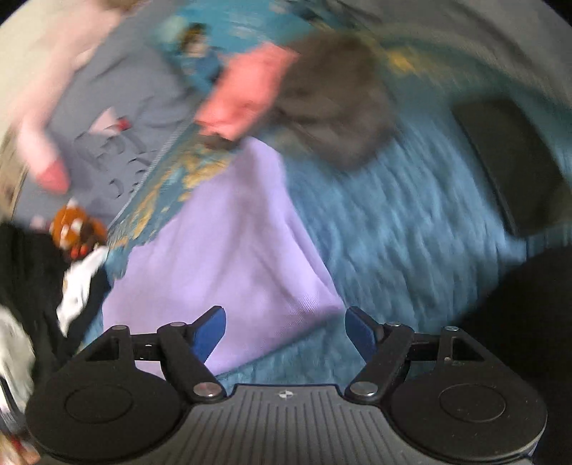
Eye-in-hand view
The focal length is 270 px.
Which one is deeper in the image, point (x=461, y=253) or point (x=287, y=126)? point (x=287, y=126)
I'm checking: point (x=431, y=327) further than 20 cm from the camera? nope
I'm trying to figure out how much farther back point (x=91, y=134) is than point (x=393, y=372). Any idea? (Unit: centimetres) 55.3 cm
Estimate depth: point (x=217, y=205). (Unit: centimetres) 29.5 cm
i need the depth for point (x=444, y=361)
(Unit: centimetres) 6.2 cm
